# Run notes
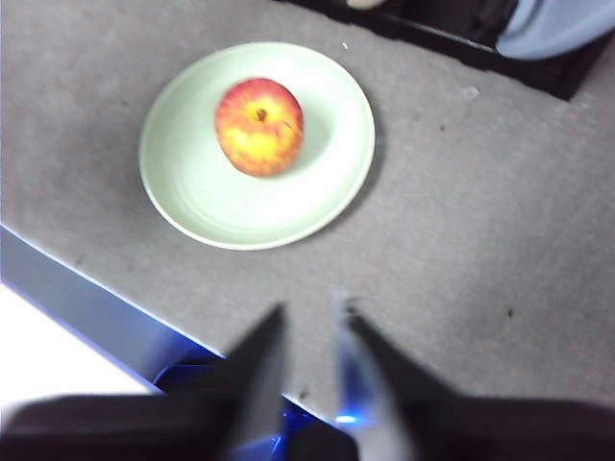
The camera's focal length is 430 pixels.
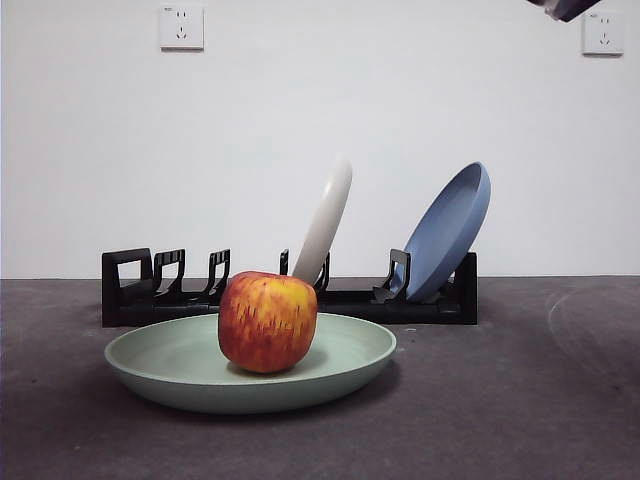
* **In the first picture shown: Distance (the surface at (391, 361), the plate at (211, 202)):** 303 mm.
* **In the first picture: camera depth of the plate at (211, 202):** 373 mm.
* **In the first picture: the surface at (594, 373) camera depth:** 304 mm.
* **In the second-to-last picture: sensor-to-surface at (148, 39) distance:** 449 mm.
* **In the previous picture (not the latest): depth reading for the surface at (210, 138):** 395 mm.
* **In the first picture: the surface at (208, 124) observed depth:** 400 mm.
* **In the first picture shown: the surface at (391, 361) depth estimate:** 93 mm.
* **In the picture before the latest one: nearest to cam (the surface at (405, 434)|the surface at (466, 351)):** The surface at (405, 434).
